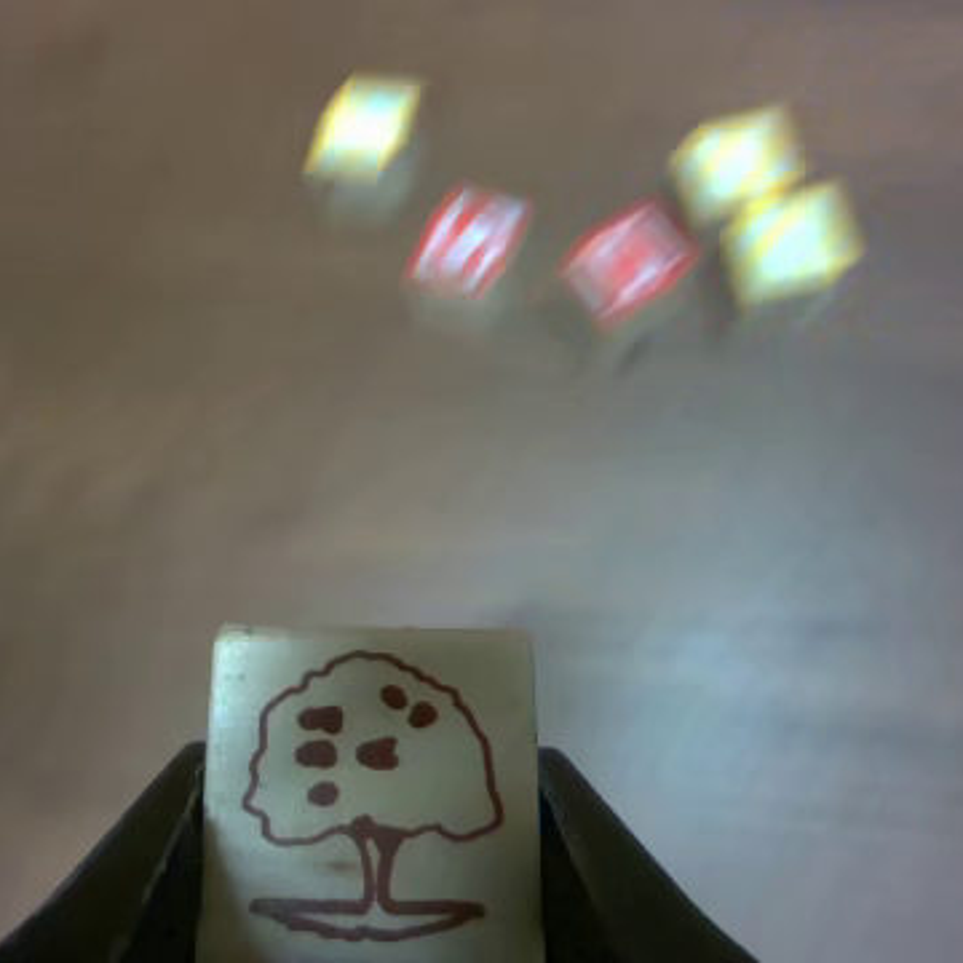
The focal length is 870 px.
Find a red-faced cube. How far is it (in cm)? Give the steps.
Position in the image: (629, 263)
Edge pixels: (582, 298), (677, 224)
Apparent size = sqrt((677 - 582)^2 + (298 - 224)^2) = 120 px
Actual size: about 4.3 cm
Depth = focal length * actual size / apparent size = 870 * 4.3 / 120 = 31.2 cm
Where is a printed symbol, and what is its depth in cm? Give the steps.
Position in the image: (367, 699)
Edge pixels: (244, 795), (498, 795)
Apparent size = 498 - 244 = 254 px
Actual size: about 2.4 cm
Depth = focal length * actual size / apparent size = 870 * 2.4 / 254 = 8.2 cm
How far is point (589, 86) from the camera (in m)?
0.330
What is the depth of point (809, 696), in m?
0.258
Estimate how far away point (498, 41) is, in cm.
34.3
